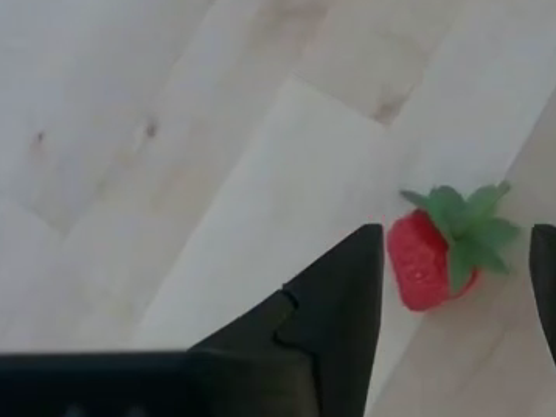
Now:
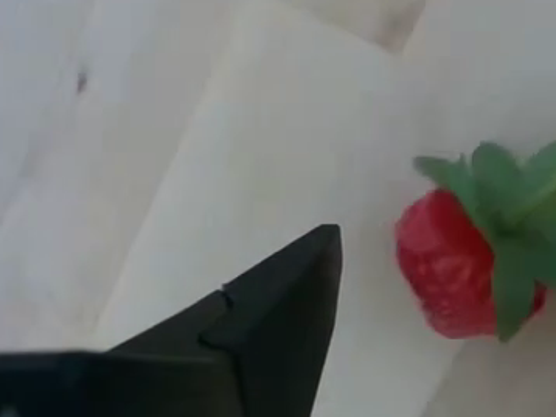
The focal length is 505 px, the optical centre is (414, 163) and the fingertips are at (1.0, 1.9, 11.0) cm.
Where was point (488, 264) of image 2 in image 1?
[444, 253]
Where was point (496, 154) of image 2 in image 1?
[449, 190]
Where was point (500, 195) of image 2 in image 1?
[452, 214]
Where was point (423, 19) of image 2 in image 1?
[406, 106]
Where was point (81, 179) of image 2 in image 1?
[142, 203]
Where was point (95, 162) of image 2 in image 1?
[155, 190]
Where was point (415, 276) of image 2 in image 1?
[398, 259]
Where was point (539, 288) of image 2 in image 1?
[475, 269]
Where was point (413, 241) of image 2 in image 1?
[399, 240]
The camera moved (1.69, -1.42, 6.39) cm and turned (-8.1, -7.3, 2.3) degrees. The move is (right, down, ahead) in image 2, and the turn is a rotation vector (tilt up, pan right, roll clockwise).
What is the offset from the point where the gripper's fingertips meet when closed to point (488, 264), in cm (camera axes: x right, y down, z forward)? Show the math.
In image 1: (444, 253)
Lens distortion: small
With the camera's turn undone = (444, 253) rotated by (8.1, 7.3, -2.3) degrees = (511, 179)
Shift in y = 179 - 264 = -85 px
Pixels from centre = 179 - 163 = 16 px
Depth = (focal length * move down - pixels from centre * move ahead) / shift = (505 * (-1.42) - 16 * 6.39) / (-85) = (-717.1 - 102.24) / (-85) = -819.34 / (-85) = 9.6 cm
Right of the camera = (x - centre x) * depth / focal length = (488 - 414) * 9.6 / 505 = 1.4 cm
Down from the camera = (y - centre y) * depth / focal length = (264 - 163) * 9.6 / 505 = 1.9 cm
From the fingertips = (right, down, depth) - fingertips = (1.4, 1.9, 9.6) - (1.0, 1.9, 11.0) = (0.4, 0.0, -1.4) cm
Between the fingers? yes
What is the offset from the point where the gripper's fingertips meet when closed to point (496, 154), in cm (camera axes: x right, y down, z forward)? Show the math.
In image 1: (449, 190)
Lens distortion: small
With the camera's turn undone = (449, 190) rotated by (8.1, 7.3, -2.3) degrees = (514, 115)
Shift in y = 115 - 154 = -39 px
Pixels from centre = 115 - 163 = -48 px
Depth = (focal length * move down - pixels from centre * move ahead) / shift = (505 * (-1.42) - (-48) * 6.39) / (-39) = (-717.1 - (-306.72)) / (-39) = -410.38 / (-39) = 10.5 cm
Right of the camera = (x - centre x) * depth / focal length = (496 - 414) * 10.5 / 505 = 1.7 cm
Down from the camera = (y - centre y) * depth / focal length = (154 - 163) * 10.5 / 505 = -0.2 cm
From the fingertips = (right, down, depth) - fingertips = (1.7, -0.2, 10.5) - (1.0, 1.9, 11.0) = (0.7, -2.1, -0.5) cm
Between the fingers? no
